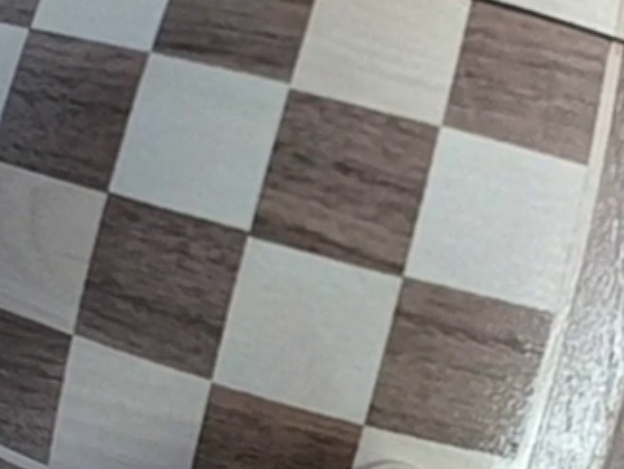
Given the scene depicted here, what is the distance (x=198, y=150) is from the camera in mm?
126

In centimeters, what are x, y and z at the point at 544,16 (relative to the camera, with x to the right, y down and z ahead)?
(4.7, -4.5, 12.1)

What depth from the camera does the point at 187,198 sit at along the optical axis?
4.94 inches

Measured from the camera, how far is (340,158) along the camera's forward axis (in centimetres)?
12.3

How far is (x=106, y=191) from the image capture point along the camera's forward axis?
12.7cm

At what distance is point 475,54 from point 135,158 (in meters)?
0.071

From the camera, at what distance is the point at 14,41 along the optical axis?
130mm

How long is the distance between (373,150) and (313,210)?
1.6 cm

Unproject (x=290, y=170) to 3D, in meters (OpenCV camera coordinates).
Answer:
(-0.004, -0.012, 0.124)

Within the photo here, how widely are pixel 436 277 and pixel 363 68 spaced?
0.043m

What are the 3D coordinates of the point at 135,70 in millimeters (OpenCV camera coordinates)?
(-37, -33, 128)

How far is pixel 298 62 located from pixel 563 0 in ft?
0.187

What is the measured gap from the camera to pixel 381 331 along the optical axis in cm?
12.1

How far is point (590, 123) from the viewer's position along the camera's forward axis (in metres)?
0.120

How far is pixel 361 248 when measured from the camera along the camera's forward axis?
0.401ft

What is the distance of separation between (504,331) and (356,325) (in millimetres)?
28

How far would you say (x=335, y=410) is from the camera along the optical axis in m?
0.121

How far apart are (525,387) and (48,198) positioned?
10.3cm
